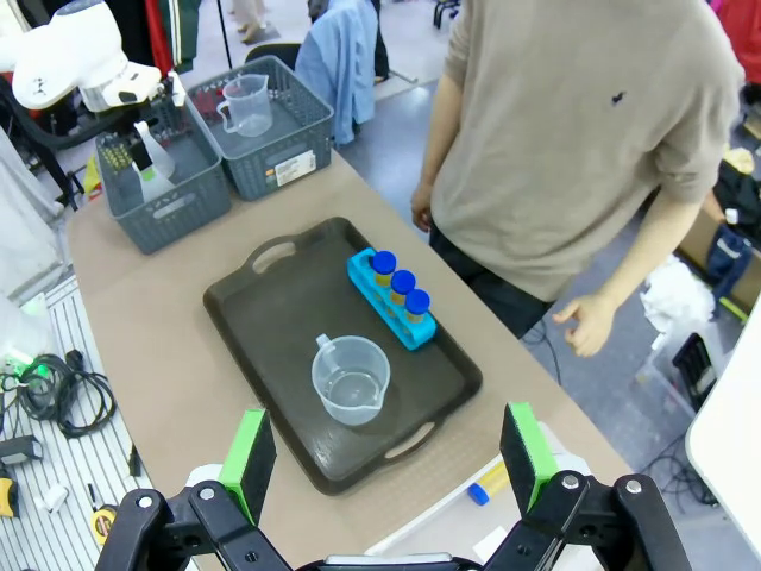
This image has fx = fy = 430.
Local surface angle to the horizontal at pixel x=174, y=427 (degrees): 0
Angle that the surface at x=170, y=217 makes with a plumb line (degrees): 5
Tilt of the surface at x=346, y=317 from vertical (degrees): 90
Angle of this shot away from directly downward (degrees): 31
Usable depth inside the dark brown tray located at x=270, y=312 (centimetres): 2
